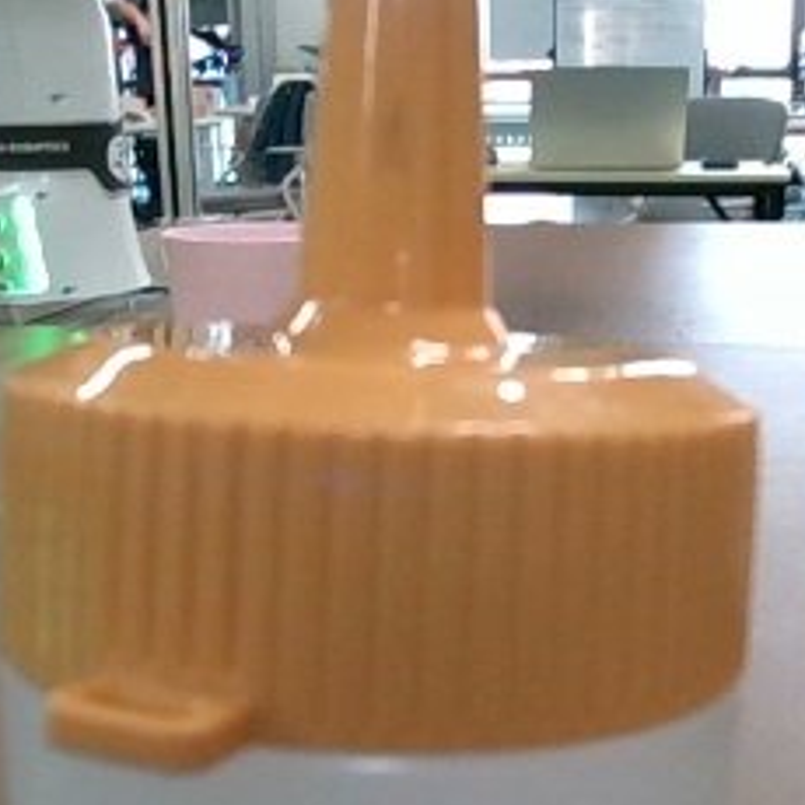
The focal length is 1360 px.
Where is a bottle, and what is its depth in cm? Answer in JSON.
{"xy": [376, 582], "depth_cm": 7.8}
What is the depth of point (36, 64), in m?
1.074
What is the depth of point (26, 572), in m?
0.086
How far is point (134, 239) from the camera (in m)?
1.154
